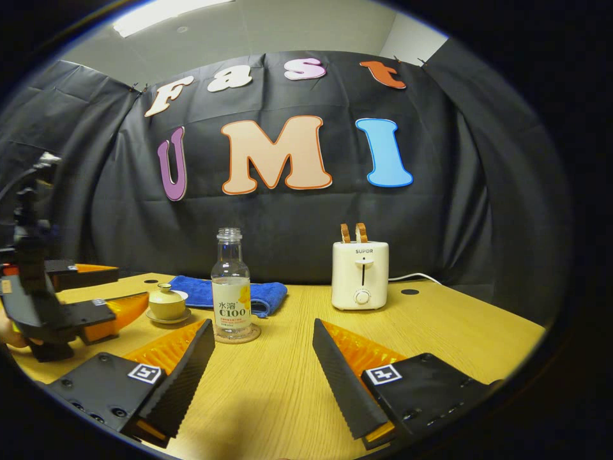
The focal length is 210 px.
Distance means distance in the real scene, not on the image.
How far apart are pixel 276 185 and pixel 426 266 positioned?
0.655m

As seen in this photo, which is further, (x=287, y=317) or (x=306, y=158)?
(x=306, y=158)

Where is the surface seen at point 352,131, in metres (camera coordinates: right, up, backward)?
(0.191, 0.423, -0.688)

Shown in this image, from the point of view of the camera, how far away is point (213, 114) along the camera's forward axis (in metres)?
0.723

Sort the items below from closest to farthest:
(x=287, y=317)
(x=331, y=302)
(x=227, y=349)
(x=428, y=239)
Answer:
(x=227, y=349)
(x=287, y=317)
(x=331, y=302)
(x=428, y=239)

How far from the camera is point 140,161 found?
0.740m

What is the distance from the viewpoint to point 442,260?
652 millimetres

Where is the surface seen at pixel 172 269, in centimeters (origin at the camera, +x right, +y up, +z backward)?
(-58.1, -19.8, -73.4)

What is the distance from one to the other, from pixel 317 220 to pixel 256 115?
22.10 inches

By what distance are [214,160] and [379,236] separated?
0.710 meters

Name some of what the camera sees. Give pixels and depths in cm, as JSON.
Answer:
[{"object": "coaster", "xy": [239, 336], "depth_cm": 30.8}]

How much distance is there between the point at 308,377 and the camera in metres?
0.205

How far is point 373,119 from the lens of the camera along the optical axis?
0.679 meters

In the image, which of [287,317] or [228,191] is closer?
[287,317]

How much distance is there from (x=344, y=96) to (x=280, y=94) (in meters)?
0.284

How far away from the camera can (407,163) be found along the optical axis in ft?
2.169

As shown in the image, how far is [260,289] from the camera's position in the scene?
0.538 metres

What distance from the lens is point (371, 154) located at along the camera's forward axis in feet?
2.223
